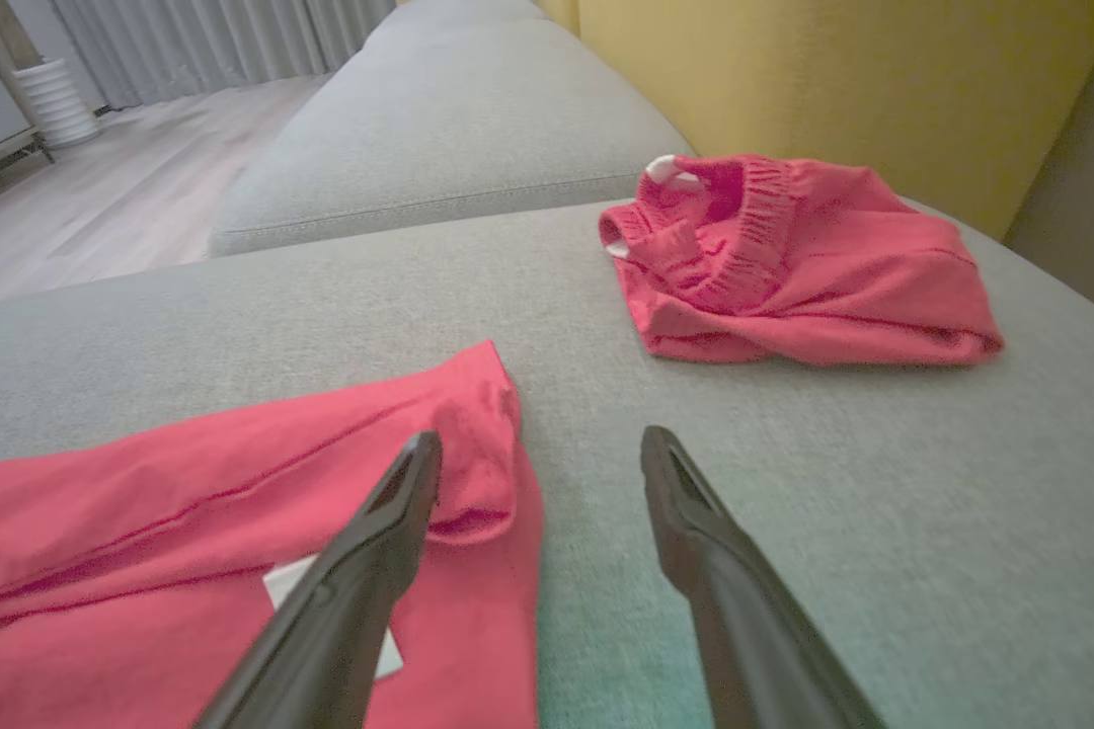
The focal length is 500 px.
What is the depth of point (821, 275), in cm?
19.9
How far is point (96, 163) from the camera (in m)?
2.11
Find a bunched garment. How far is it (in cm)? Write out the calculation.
Position in the image: (795, 263)
Endpoints: (799, 360), (804, 160)
Size in the image = √((804 - 799)² + (360 - 160)²) = 200 px
Real size ≈ 8.0 cm
Depth = focal length × real size / size in the image = 500 × 8.0 / 200 = 20.0 cm
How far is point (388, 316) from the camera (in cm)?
25.4
